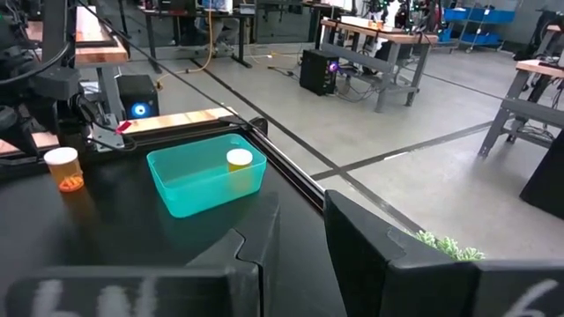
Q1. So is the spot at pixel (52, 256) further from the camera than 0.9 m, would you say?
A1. Nope

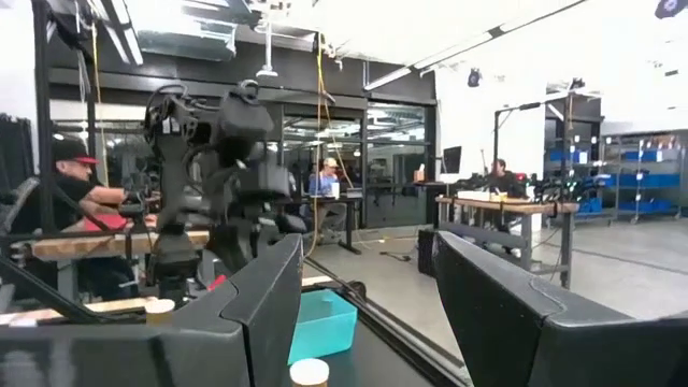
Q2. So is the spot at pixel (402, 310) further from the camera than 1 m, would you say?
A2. Yep

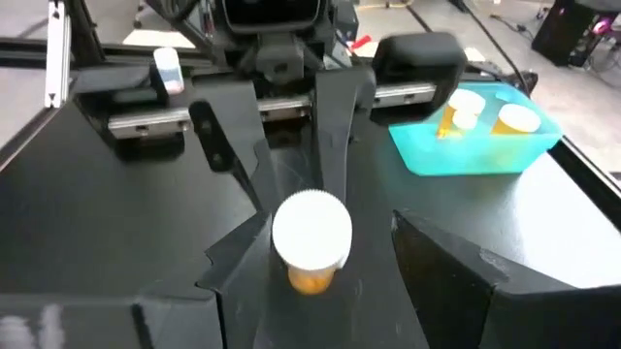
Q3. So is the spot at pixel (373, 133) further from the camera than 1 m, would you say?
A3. Nope

